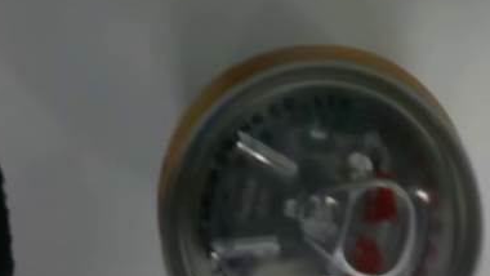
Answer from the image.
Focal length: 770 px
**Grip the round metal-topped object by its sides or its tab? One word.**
Sides

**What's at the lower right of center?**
A can, seen from above

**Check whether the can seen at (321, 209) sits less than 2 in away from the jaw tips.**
Yes.

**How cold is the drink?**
I can't tell its temperature from a photo.

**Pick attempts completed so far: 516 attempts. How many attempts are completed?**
516 pick attempts have been completed so far.

